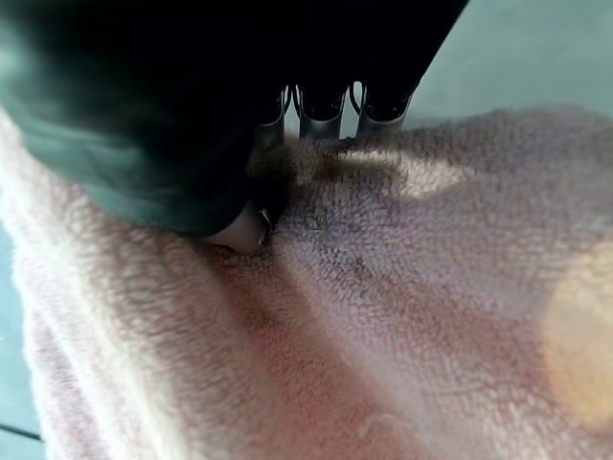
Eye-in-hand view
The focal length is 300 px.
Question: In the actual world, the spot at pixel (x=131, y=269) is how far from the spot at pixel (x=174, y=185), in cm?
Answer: 4.3 cm

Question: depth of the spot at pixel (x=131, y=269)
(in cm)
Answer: 10.1 cm

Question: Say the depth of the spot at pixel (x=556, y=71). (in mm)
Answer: 136 mm

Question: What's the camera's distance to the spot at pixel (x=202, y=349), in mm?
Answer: 101 mm

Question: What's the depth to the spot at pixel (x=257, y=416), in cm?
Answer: 11.2 cm

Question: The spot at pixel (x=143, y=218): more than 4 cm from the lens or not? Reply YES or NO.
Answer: YES

